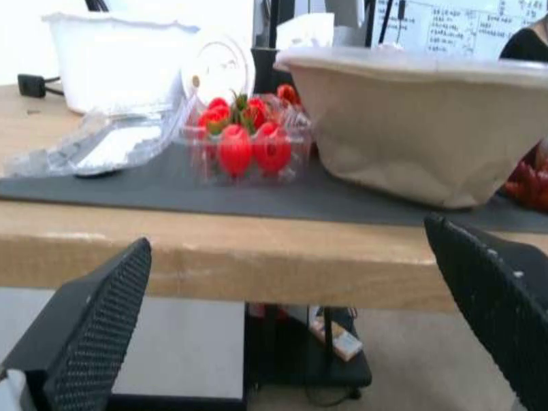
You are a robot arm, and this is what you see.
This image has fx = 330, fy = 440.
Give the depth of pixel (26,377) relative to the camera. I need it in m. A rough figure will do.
Pixel (26,377) has a depth from the camera of 0.06 m.
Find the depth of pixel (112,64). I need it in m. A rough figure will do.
The z-distance from the camera to pixel (112,64) is 0.38 m.
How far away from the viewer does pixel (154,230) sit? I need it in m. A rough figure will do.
Pixel (154,230) appears at a camera distance of 0.16 m.
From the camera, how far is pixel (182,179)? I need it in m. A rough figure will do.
Pixel (182,179) appears at a camera distance of 0.23 m.
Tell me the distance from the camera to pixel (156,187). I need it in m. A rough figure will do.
Pixel (156,187) lies at roughly 0.21 m from the camera.
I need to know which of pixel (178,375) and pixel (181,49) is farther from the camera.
When pixel (178,375) and pixel (181,49) are compared by camera distance, the farther is pixel (178,375).
